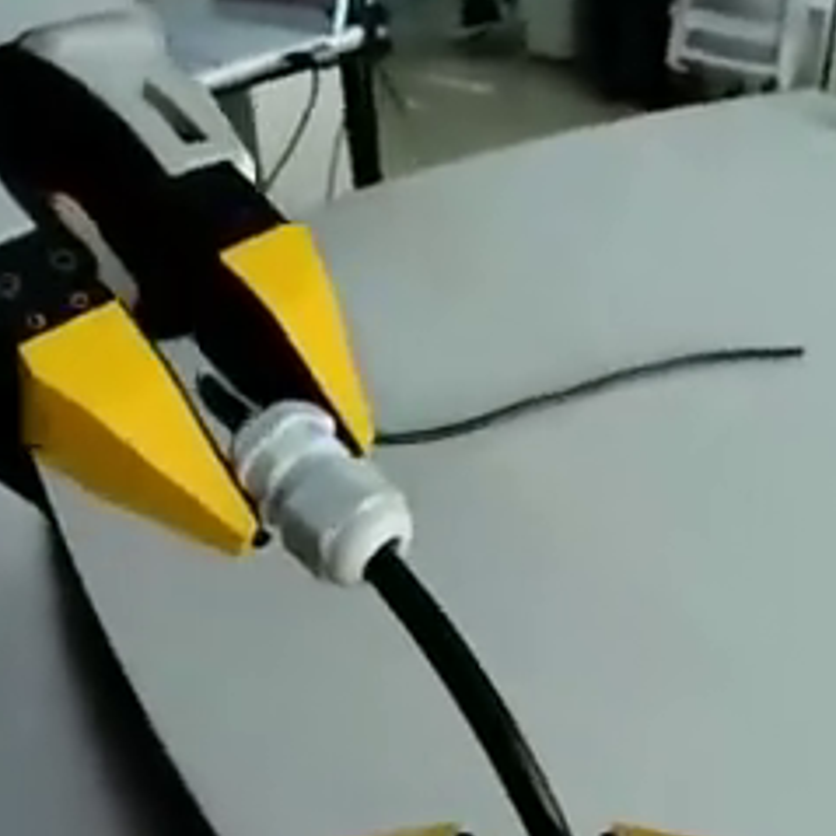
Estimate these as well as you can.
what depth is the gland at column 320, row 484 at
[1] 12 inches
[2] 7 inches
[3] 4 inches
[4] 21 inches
[3] 4 inches
